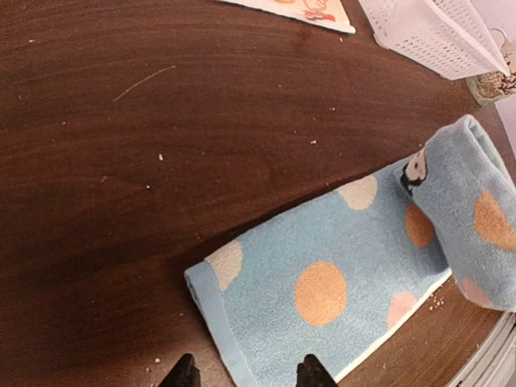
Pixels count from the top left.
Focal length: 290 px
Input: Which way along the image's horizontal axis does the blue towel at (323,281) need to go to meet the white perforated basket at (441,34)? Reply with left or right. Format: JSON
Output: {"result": "right"}
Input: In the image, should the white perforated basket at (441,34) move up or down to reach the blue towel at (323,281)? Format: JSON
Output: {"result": "down"}
